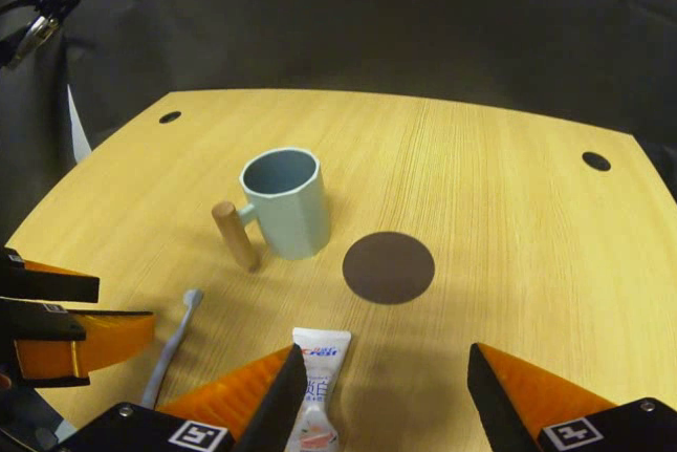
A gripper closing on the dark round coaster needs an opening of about 8 centimeters.
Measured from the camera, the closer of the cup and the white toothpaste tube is the white toothpaste tube.
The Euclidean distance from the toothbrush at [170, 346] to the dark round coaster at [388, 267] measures 22 centimeters.
